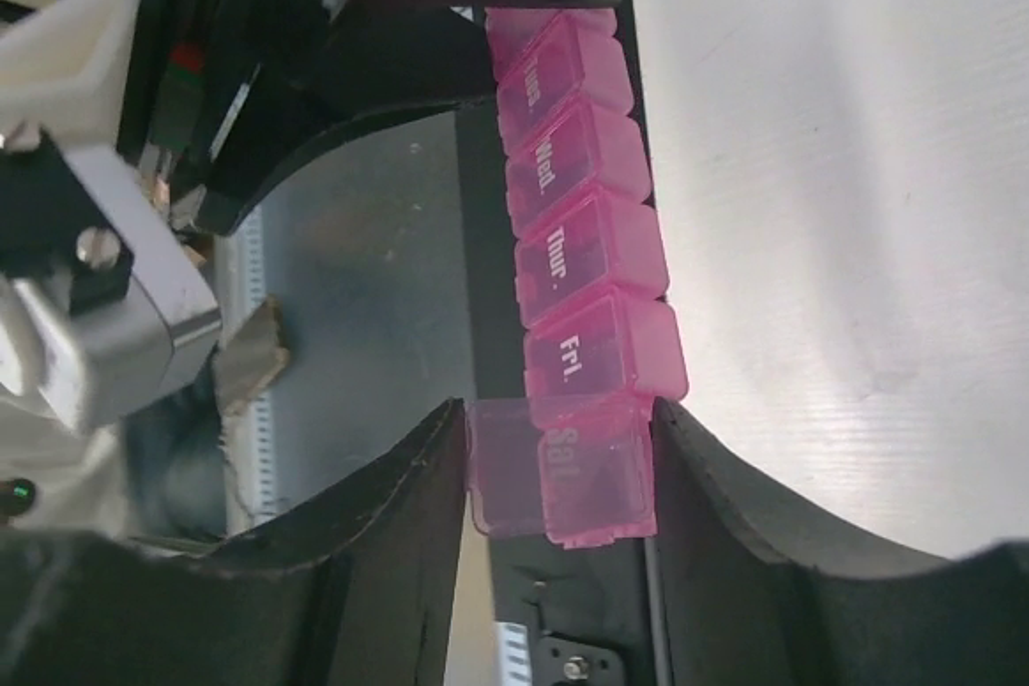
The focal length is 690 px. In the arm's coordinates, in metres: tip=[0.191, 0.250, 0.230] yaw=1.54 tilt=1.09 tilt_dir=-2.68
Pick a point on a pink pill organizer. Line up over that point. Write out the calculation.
Pink pill organizer: pixel (563, 453)
Spot straight below the gripper: (561, 415)
Gap right in the image ~ 0.007 m
Gap up in the image ~ -0.007 m
Image right, in the arm's axes = (cos(yaw), sin(yaw)) = (cos(1.54), sin(1.54)) = (0.031, 1.000)
Image up, in the arm's axes = (-sin(yaw), cos(yaw)) = (-1.000, 0.031)
Move = gap right * image right + gap up * image up = 0.007 * (0.031, 1.000) + (-0.007) * (-1.000, 0.031) = (0.007, 0.007) m
Goal = tip + move = (0.191, 0.250) + (0.007, 0.007) = (0.198, 0.257) m
Length of the move = sqrt(0.007**2 + 0.007**2) = 0.010 m
Lined up before the move (within 0.02 m)? 0.010 < 0.02, so yes
